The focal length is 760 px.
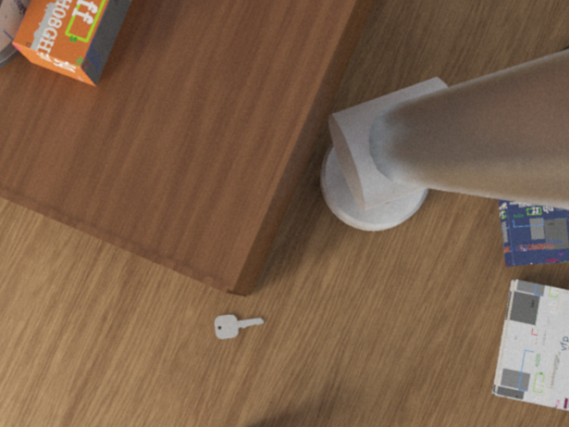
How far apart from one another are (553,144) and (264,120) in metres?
0.273

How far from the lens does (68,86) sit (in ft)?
1.685

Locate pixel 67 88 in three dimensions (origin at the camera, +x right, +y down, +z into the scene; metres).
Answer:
(-0.147, -0.085, 0.513)

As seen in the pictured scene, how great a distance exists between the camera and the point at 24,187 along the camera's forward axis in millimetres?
505

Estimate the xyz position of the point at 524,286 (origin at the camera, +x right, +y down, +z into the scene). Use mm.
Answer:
(251, 77, 800)

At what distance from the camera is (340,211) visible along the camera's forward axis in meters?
0.790

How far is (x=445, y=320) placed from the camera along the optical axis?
81.1 cm

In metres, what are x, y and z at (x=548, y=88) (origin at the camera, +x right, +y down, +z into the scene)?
(0.095, -0.045, 0.274)

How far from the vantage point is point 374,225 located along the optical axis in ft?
2.587

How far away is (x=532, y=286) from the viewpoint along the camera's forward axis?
2.625ft

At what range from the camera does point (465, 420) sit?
79.9cm

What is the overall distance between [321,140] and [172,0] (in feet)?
1.114

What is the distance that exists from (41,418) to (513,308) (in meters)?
0.508

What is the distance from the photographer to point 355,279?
81.5 cm

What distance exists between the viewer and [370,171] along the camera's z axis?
0.605 m
